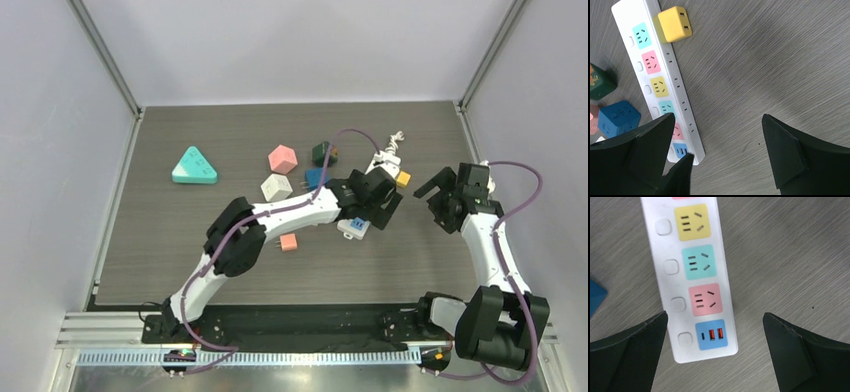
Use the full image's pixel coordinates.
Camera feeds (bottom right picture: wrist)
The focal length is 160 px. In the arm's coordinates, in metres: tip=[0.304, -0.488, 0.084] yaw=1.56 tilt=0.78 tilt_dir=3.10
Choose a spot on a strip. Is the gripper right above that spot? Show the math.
Strip: pixel (693, 274)
Going straight down, the gripper lands at: (716, 309)
Gap right in the image ≈ -0.024 m
Gap up in the image ≈ 0.039 m
Image right, in the arm's axes = (cos(yaw), sin(yaw)) = (cos(1.56), sin(1.56)) = (0.011, 1.000)
Image up, in the arm's axes = (-sin(yaw), cos(yaw)) = (-1.000, 0.011)
Move = gap right * image right + gap up * image up = -0.024 * (0.011, 1.000) + 0.039 * (-1.000, 0.011) = (-0.039, -0.024) m
Goal = tip + move = (0.304, -0.488) + (-0.039, -0.024) = (0.265, -0.512) m
Length of the move = sqrt((-0.039)^2 + (-0.024)^2) = 0.046 m
Lined up (within 0.02 m)? 0.046 >= 0.02, so no
